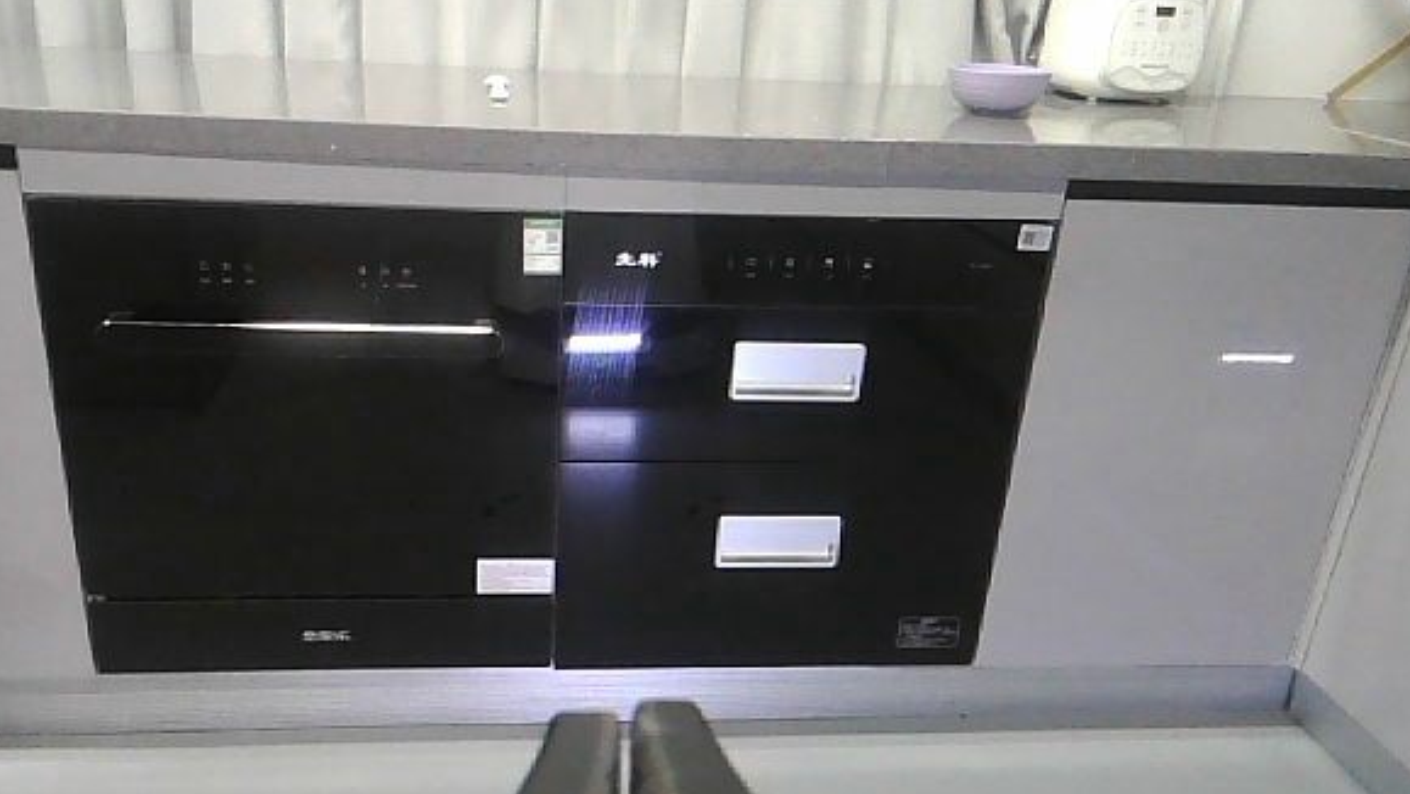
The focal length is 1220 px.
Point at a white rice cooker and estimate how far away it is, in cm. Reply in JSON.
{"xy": [1128, 23], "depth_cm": 175.2}
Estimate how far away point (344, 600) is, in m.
1.574
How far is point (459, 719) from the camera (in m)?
1.677
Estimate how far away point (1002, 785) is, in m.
1.668
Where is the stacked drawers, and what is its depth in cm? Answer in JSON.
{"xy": [790, 461], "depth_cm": 155.1}
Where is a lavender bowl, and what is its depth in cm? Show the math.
Location: (1002, 86)
Opposite edges: (953, 88), (1045, 88)
Apparent size = 1045 − 953 = 92 px
Real size ≈ 11.4 cm
Distance from the camera = focal length × real size ÷ apparent size = 1220 × 11.4 ÷ 92 = 151.2 cm
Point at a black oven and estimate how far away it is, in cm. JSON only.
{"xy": [305, 437], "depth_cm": 146.9}
